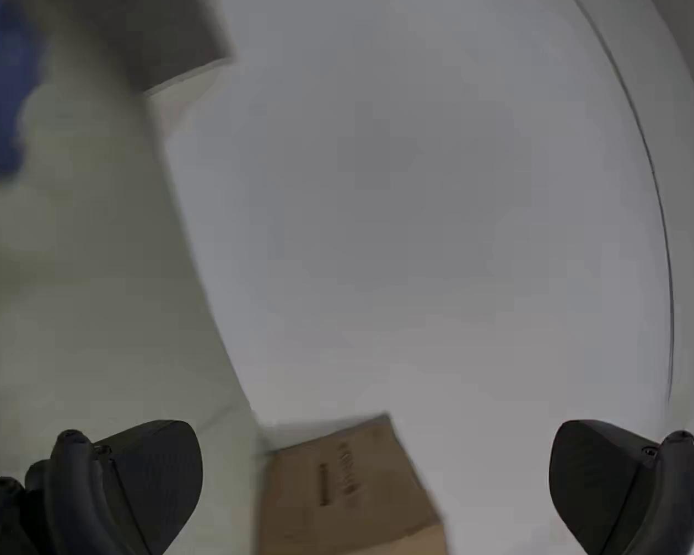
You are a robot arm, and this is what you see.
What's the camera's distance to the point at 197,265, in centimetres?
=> 103.4 cm
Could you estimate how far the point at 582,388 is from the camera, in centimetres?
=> 126.3 cm
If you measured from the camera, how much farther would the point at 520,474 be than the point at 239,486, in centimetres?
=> 42.2 cm
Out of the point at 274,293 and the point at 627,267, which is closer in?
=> the point at 274,293
